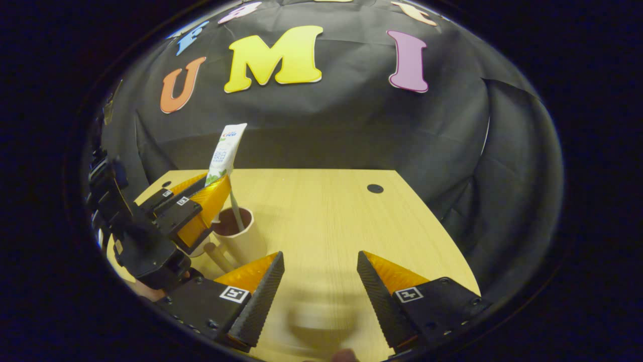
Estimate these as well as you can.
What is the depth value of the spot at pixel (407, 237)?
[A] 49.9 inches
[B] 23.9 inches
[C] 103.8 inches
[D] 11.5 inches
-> D
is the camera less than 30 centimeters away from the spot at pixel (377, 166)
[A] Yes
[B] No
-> B
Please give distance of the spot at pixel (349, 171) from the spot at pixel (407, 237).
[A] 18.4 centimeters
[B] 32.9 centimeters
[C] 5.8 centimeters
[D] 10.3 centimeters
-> B
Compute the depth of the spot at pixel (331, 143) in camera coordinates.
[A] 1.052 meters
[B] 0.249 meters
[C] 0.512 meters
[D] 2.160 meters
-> C
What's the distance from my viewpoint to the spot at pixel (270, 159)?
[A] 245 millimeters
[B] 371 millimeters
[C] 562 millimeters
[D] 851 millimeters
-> C
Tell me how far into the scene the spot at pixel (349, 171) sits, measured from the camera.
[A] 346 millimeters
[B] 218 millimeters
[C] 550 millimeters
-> C
